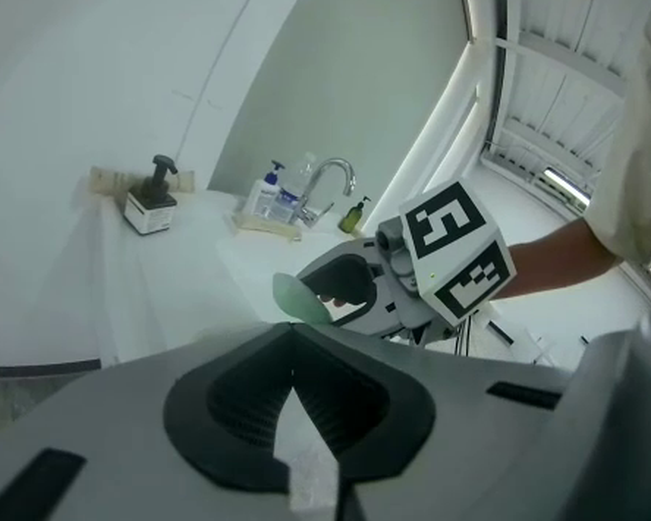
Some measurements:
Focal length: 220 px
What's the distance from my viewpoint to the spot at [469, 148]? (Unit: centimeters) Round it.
252 cm
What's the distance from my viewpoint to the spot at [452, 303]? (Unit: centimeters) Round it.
15 cm
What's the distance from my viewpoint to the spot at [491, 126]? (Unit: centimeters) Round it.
265 cm
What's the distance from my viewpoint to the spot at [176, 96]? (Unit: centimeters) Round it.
27 cm
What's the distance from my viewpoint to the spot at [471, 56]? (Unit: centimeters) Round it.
121 cm
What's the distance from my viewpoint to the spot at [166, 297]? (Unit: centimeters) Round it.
27 cm
